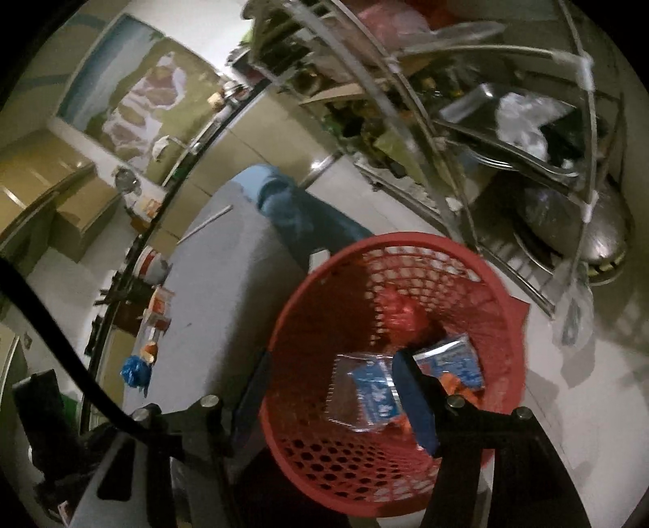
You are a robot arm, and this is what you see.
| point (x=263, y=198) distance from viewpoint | 13.1 inches |
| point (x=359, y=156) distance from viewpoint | 41.8 inches |
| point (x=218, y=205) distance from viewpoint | 22.4 inches |
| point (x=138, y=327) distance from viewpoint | 36.1 inches |
